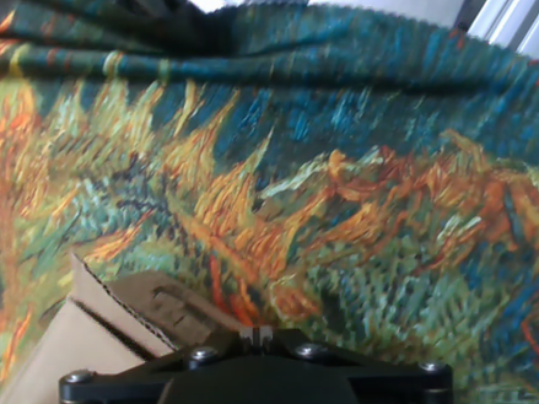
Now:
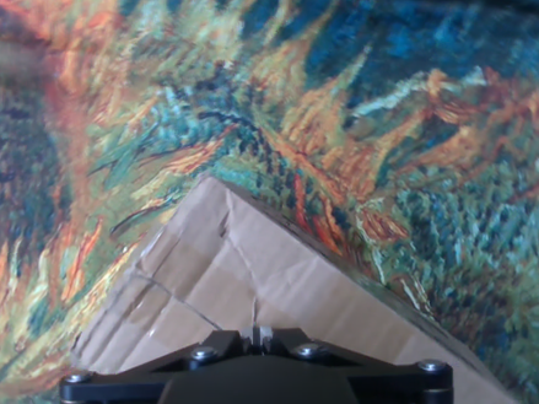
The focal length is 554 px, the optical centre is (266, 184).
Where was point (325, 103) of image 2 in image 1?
[235, 187]
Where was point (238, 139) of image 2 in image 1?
[155, 225]
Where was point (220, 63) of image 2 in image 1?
[134, 154]
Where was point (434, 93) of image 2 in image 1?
[335, 173]
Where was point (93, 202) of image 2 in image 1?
[23, 289]
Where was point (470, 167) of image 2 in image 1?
[374, 242]
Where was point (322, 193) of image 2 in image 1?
[236, 272]
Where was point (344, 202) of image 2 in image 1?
[257, 280]
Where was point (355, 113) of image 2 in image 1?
[263, 195]
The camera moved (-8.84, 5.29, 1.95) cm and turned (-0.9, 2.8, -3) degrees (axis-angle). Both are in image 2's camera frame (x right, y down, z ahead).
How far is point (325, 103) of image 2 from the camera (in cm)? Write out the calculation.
Match in image 1: (235, 187)
Lens distortion: small
Corrected for the turn = (235, 187) rotated by (0.9, -2.8, 3) degrees = (208, 176)
Parallax in x = 208 - 325 = -117 px
Pixels from centre = 208 - 266 = -58 px
Depth = (focal length · move right - pixels from centre · move ahead) / parallax = (554 · (-8.84) - (-58) · 1.95) / (-117) = (-4897.36 - (-113.1)) / (-117) = -4784.26 / (-117) = 40.9 cm
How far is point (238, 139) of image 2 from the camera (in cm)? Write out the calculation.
Match in image 1: (155, 225)
Lens distortion: small
Corrected for the turn = (155, 225) rotated by (0.9, -2.8, 3) degrees = (125, 210)
Parallax in x = 125 - 238 = -113 px
Pixels from centre = 125 - 266 = -141 px
Depth = (focal length · move right - pixels from centre · move ahead) / parallax = (554 · (-8.84) - (-141) · 1.95) / (-113) = (-4897.36 - (-274.95)) / (-113) = -4622.41 / (-113) = 40.9 cm
